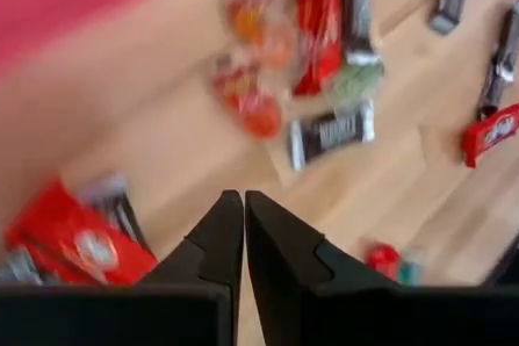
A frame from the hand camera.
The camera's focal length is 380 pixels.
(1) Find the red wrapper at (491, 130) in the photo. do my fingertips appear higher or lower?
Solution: lower
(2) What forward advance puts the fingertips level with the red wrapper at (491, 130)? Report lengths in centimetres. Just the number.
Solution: 23.6
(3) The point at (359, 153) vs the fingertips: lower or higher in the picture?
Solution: higher
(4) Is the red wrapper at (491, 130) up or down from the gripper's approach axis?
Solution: down
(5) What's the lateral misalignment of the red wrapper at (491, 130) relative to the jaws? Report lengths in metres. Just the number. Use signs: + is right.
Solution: +0.253
